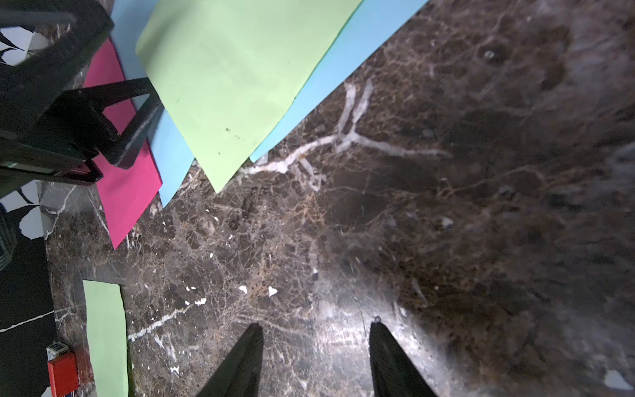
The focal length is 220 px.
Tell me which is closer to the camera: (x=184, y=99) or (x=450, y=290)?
(x=450, y=290)

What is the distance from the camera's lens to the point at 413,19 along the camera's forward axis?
98mm

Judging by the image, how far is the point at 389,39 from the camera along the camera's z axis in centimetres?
10.3

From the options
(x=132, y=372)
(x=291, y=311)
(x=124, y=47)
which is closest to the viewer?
(x=291, y=311)

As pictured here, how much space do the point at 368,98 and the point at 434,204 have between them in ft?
0.186

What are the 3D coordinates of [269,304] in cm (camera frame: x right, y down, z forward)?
(-3.1, 6.4, 15.3)

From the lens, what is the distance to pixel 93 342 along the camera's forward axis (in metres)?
0.339

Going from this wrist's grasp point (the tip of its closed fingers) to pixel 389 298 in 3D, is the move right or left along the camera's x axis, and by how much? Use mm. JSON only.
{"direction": "right", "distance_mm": 37}

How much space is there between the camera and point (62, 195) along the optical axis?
0.385 meters

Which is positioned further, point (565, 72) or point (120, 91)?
point (120, 91)

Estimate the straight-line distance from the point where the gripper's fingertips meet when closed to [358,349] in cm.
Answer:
4.2

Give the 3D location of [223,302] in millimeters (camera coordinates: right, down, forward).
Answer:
(-73, 74, 178)

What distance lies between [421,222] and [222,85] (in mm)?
153

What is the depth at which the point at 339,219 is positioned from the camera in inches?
4.81

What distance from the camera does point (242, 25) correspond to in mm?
144

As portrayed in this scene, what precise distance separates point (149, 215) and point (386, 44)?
25.3 cm

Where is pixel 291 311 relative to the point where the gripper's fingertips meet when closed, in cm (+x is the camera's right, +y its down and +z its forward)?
(-1.5, 1.4, 4.8)

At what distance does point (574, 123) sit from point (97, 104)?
10.99 inches

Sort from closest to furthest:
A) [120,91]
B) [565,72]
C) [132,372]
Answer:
[565,72]
[120,91]
[132,372]

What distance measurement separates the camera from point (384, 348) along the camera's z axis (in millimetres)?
75

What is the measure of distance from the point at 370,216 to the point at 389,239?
1.4cm

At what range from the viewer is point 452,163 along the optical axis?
0.094 m

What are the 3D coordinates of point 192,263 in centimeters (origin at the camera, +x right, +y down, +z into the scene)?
(-10.7, 4.9, 19.7)

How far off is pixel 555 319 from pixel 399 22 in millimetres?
127

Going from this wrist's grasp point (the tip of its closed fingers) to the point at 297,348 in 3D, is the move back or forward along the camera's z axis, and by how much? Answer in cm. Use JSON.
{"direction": "forward", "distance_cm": 4.7}

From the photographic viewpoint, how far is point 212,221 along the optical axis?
0.585 feet

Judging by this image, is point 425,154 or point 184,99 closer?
point 425,154
